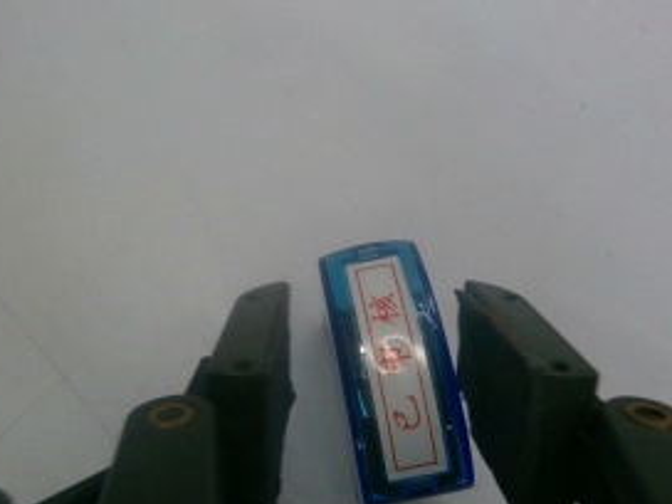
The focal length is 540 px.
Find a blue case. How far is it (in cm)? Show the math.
Position in the image: (399, 381)
Edges: (372, 245), (420, 495)
Size in pixels = √((420 − 372)² + (495 − 245)²) = 255 px
Physical size ≈ 4.6 cm
Distance from the camera = focal length × physical size / size in pixels = 540 × 4.6 / 255 = 9.7 cm
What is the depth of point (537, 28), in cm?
18.4
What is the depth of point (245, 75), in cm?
18.3
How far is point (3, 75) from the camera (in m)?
0.189
